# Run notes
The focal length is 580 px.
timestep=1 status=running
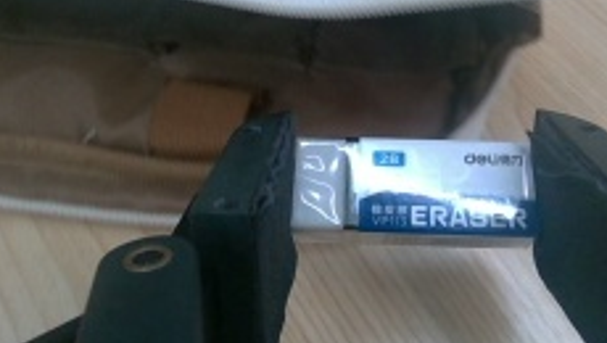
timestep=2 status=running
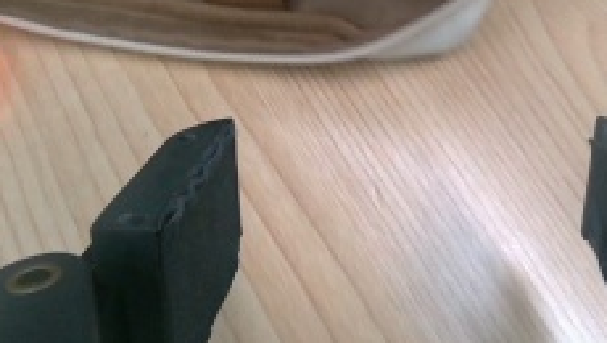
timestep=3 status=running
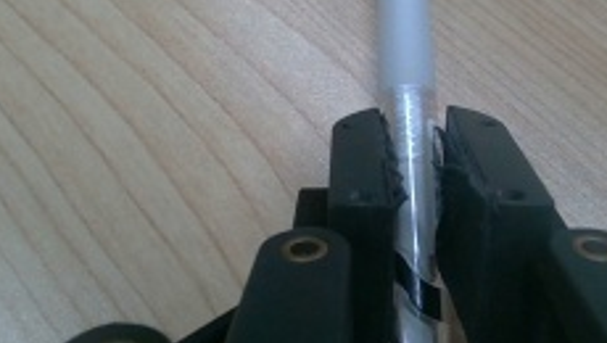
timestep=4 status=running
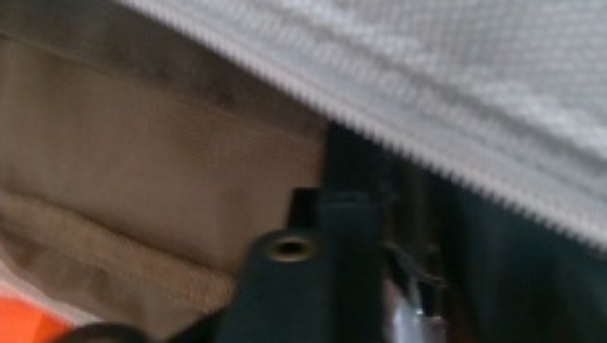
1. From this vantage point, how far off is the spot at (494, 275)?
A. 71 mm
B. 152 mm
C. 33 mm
A
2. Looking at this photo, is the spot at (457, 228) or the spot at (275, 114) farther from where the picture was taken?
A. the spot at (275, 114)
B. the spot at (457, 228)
A
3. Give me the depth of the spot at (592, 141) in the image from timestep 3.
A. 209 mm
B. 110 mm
B
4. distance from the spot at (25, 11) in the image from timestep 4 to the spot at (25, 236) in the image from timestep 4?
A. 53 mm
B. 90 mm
A
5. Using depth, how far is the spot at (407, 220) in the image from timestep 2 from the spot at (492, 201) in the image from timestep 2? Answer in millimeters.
22 mm
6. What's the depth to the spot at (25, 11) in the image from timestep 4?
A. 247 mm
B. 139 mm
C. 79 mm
B
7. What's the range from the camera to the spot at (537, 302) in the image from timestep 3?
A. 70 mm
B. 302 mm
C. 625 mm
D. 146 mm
A
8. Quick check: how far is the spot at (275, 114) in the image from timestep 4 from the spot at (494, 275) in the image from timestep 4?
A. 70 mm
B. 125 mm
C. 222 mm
A
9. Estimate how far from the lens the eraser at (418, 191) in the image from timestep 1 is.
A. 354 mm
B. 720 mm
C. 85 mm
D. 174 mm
C
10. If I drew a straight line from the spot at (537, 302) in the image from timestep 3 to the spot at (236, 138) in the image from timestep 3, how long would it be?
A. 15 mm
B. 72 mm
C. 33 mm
B
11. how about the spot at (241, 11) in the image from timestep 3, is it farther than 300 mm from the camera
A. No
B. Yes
A
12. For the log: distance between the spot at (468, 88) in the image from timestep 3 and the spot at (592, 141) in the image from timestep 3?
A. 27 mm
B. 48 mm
A
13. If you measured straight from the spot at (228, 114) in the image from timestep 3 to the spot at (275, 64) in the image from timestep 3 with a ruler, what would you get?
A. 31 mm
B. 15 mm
B
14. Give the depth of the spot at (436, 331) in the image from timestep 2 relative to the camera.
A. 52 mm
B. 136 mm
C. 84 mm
B
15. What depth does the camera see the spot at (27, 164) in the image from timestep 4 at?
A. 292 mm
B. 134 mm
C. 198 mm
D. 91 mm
B
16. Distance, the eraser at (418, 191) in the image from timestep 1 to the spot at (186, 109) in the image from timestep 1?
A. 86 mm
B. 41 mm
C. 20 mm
A
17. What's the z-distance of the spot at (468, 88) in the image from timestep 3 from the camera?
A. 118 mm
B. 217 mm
A
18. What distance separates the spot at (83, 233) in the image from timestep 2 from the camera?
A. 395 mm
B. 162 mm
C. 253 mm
B
